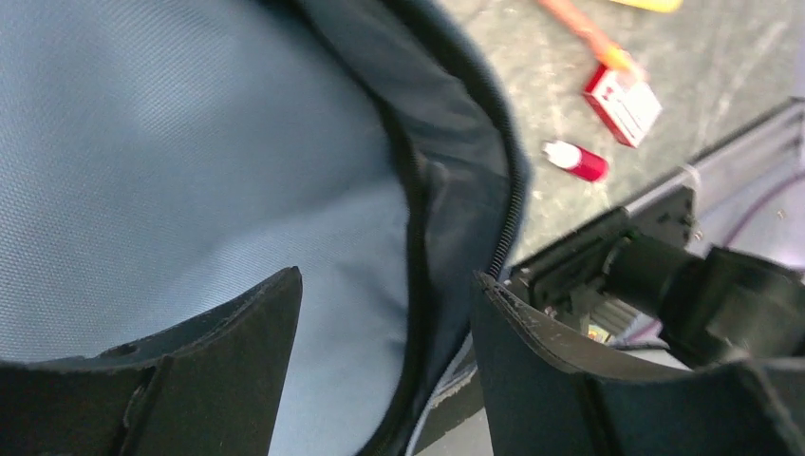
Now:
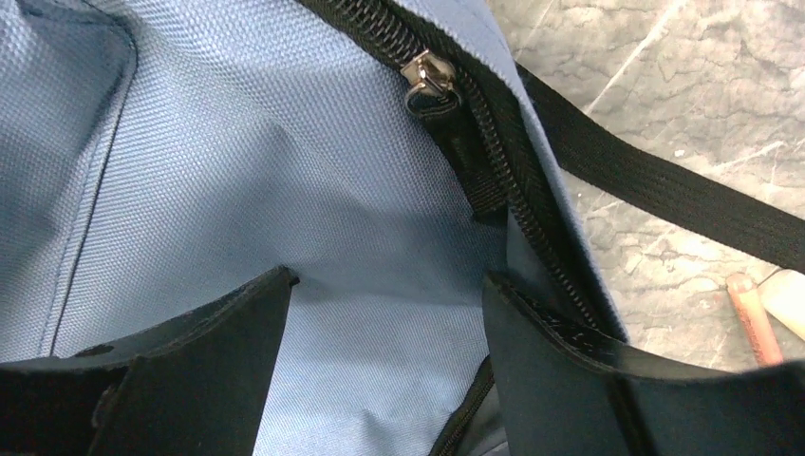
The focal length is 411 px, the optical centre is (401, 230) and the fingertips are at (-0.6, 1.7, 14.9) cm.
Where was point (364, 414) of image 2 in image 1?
[337, 265]
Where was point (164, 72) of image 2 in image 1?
out of view
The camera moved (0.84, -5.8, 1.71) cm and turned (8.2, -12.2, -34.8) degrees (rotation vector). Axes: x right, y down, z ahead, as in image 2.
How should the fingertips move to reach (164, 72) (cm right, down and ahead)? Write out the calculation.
Same point in image 1: out of view, so can't triangulate
Depth ≈ 13.4 cm
Right of the camera = (x - centre x) × depth / focal length = (164 - 401) × 13.4 / 411 = -7.7 cm
Down from the camera = (y - centre y) × depth / focal length = (72 - 230) × 13.4 / 411 = -5.2 cm
Offset = (right, down, depth) - fingertips = (-7.7, -5.2, 13.4) - (-0.6, 1.7, 14.9) = (-7.1, -6.9, -1.5) cm
Would the fingertips close on that exact spot? no
